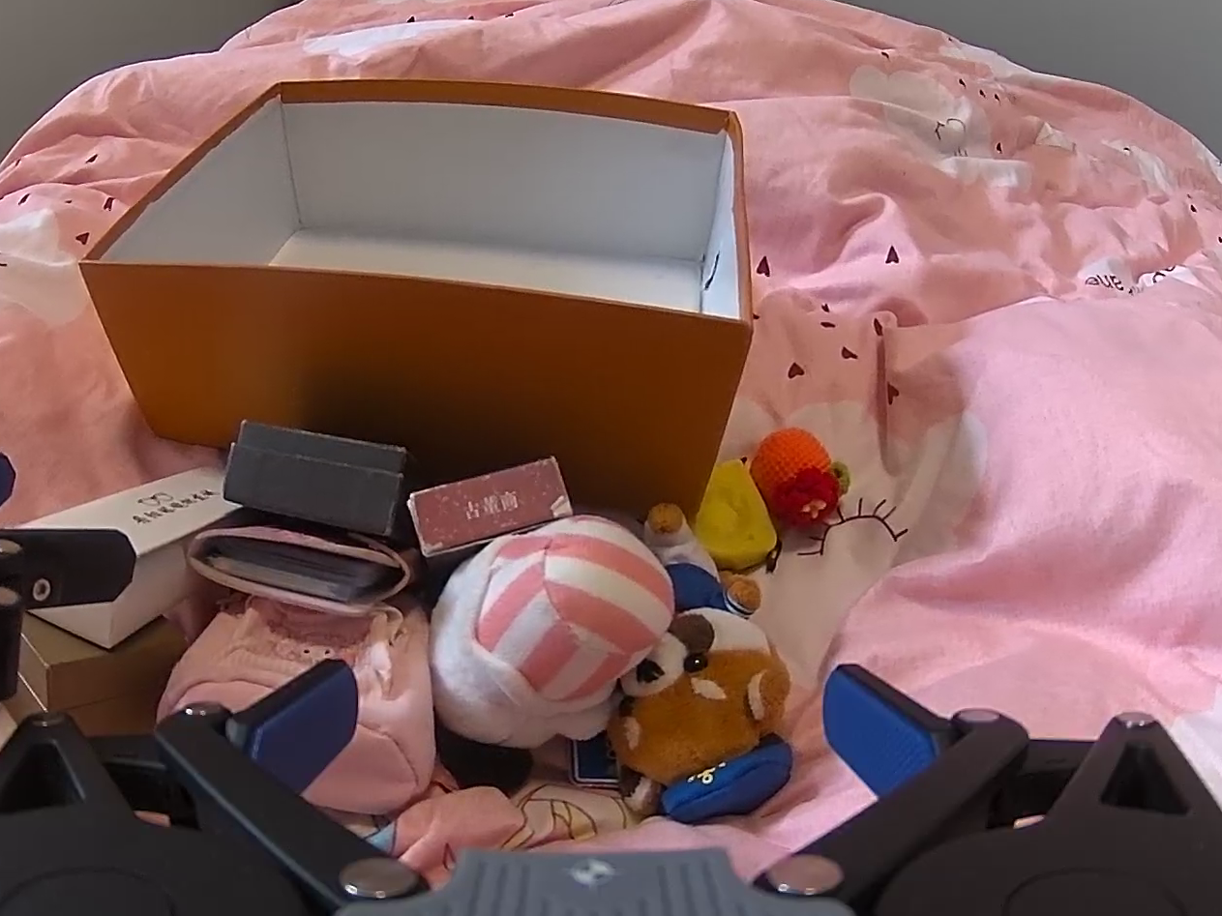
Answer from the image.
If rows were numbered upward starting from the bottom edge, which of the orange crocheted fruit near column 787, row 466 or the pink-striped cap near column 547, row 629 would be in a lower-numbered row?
The pink-striped cap
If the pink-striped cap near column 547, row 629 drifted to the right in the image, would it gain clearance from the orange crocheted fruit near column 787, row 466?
No
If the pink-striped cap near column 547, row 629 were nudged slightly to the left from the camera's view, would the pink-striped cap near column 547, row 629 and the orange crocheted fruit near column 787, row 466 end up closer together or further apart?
Further apart
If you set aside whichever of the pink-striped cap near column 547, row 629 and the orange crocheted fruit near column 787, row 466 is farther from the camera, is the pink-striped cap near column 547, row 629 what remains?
Yes
